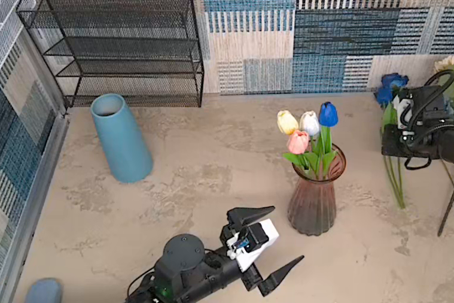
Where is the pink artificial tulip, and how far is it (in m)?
(298, 142), 0.742 m
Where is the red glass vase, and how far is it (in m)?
(311, 207), 1.020 m
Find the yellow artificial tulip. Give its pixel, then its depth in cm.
(284, 119), 76.9 cm
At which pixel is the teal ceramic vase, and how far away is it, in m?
(130, 160), 1.006 m
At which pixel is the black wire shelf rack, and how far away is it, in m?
(133, 37), 1.130 m
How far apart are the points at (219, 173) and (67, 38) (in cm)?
49.2
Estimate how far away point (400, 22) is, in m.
1.125
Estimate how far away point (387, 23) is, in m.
1.125
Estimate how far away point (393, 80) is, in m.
1.216
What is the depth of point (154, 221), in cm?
99.9
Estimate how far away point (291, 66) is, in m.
1.216
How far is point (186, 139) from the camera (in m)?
1.153
